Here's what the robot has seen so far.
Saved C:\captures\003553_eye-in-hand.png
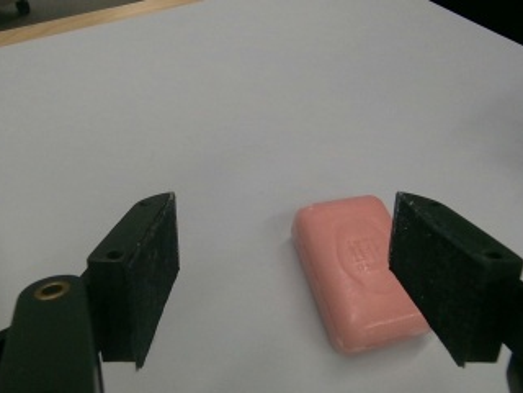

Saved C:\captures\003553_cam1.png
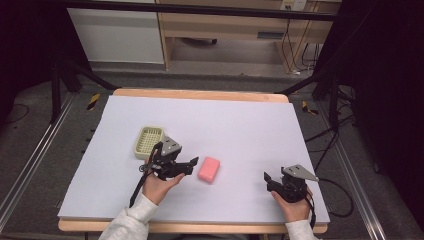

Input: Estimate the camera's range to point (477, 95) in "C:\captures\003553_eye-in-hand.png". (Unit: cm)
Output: From the lens, point (477, 95) in "C:\captures\003553_eye-in-hand.png" is about 33.6 centimetres away.
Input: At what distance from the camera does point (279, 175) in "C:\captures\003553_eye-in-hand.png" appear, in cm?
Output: From the lens, point (279, 175) in "C:\captures\003553_eye-in-hand.png" is about 24.8 centimetres away.
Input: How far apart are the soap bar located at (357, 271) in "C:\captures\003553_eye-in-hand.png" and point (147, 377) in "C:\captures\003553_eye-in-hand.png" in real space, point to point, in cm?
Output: In the real scene, the soap bar located at (357, 271) in "C:\captures\003553_eye-in-hand.png" and point (147, 377) in "C:\captures\003553_eye-in-hand.png" are separated by 11.1 centimetres, point to point.
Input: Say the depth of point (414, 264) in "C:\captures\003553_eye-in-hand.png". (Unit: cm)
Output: The estimated depth of point (414, 264) in "C:\captures\003553_eye-in-hand.png" from the camera is 9.1 centimetres.
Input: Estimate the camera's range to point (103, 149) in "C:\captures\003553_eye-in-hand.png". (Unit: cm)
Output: Point (103, 149) in "C:\captures\003553_eye-in-hand.png" lies at roughly 24.6 centimetres from the camera.
